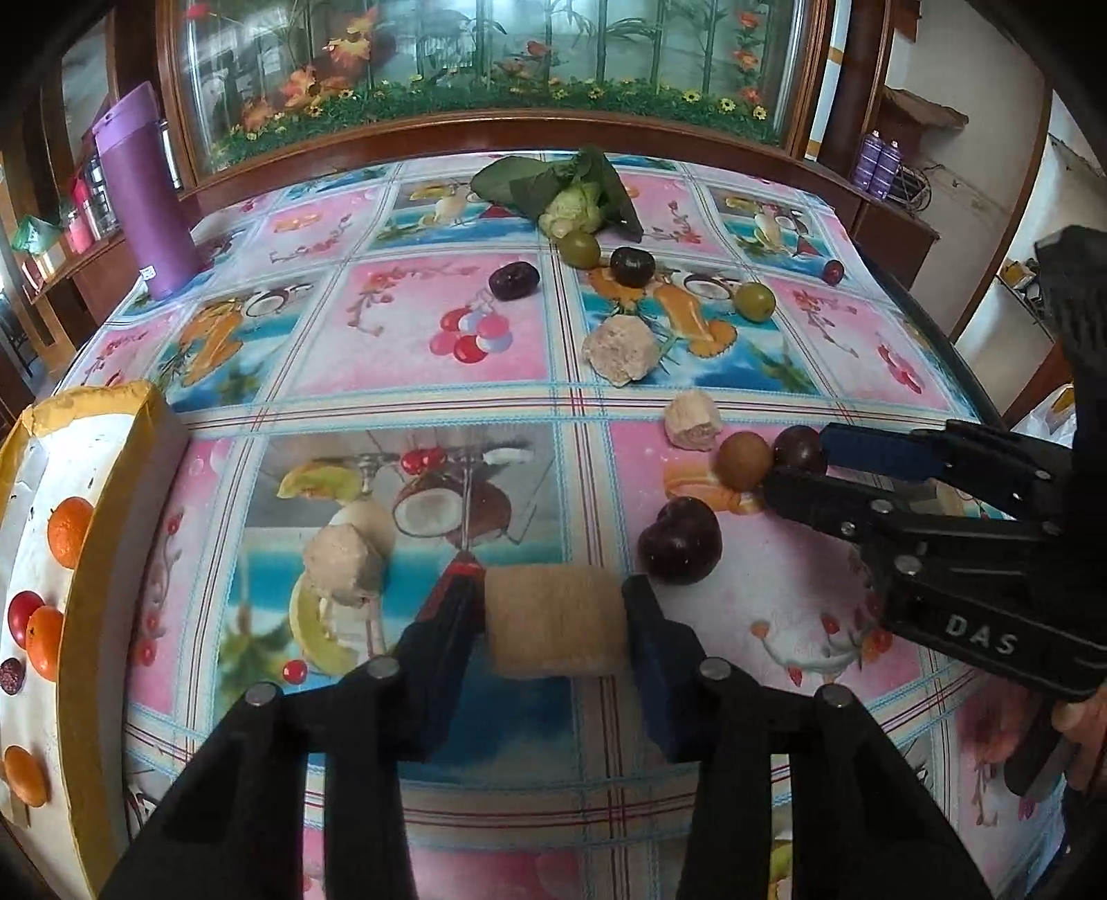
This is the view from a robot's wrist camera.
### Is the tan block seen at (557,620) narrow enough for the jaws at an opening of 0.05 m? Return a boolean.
true

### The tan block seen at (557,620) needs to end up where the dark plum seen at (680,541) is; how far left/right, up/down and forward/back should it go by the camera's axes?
0.037 m to the right, then 0.015 m up, then 0.025 m forward

